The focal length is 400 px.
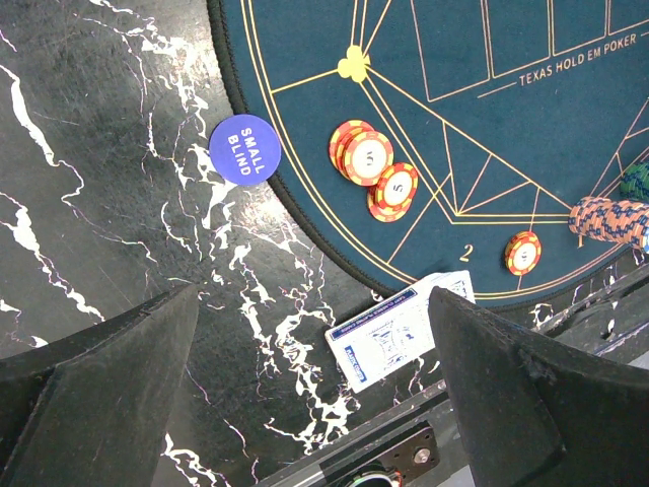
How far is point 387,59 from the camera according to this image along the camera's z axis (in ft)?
0.934

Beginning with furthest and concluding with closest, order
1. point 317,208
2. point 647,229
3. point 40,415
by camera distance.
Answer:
point 647,229, point 317,208, point 40,415

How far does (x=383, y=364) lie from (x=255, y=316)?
0.128m

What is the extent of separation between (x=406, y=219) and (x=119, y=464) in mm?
281

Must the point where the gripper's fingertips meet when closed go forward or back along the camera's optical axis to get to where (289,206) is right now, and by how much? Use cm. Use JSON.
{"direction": "forward", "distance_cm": 14.9}

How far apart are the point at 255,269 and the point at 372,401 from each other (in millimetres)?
196

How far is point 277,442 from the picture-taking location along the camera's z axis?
375 millimetres

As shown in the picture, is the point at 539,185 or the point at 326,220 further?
the point at 539,185

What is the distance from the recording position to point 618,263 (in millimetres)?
464

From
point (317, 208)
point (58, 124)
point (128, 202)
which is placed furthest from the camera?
point (317, 208)

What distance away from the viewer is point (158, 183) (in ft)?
0.864

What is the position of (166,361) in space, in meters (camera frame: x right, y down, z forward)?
(-0.046, 0.035, 0.122)

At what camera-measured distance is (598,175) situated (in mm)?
398

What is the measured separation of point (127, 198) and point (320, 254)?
14.8 centimetres

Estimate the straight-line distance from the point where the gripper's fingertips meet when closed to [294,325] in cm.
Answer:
19.6

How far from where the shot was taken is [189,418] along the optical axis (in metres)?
0.333

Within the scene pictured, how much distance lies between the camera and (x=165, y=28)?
236 millimetres

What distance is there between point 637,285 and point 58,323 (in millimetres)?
630

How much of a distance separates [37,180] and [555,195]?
1.412 feet

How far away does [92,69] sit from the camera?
230mm

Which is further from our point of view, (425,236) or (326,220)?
(425,236)

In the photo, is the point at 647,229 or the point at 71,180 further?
the point at 647,229

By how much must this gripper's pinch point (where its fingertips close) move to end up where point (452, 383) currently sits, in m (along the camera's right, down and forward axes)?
(0.044, 0.024, -0.027)

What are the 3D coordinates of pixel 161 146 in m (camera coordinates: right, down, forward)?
(-0.101, -0.065, 0.257)

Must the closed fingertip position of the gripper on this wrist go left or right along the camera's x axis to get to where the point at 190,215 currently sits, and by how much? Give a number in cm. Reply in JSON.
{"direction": "left", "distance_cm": 8.7}

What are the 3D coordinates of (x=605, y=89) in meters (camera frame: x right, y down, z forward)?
(0.268, -0.146, 0.364)

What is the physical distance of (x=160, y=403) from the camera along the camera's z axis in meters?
0.117
